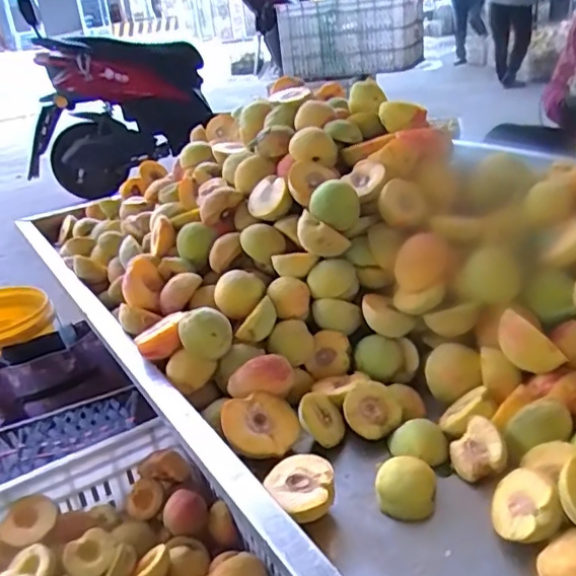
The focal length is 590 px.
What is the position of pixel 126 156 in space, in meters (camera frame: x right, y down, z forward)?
(-0.744, -0.604, 2.717)

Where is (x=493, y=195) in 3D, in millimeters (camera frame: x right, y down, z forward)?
(268, -121, 769)

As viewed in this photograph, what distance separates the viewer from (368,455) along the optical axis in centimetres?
59.8

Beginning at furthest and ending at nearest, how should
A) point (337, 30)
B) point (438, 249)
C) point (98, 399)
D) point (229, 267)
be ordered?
point (337, 30), point (98, 399), point (229, 267), point (438, 249)

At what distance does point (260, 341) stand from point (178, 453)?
26.0 centimetres

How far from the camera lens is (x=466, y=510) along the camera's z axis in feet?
1.686

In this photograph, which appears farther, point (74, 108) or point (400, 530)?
point (74, 108)

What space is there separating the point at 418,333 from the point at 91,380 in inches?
25.76

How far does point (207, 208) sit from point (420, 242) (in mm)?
302

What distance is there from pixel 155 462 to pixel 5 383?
0.462m

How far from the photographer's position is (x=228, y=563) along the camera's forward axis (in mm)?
703

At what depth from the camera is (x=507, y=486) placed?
19.37 inches

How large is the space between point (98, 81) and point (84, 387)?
1.932m

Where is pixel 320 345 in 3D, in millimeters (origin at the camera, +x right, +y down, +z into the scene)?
(39, 68, 701)

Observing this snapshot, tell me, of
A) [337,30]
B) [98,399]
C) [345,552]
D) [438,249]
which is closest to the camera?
[345,552]

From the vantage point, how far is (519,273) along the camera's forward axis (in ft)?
2.128

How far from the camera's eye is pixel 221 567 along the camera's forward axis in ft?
2.285

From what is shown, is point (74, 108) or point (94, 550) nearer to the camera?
point (94, 550)

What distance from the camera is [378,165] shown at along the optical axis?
0.744 meters

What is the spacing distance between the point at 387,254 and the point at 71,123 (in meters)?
2.326

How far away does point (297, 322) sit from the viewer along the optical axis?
70.9cm

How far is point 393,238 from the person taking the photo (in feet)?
2.404
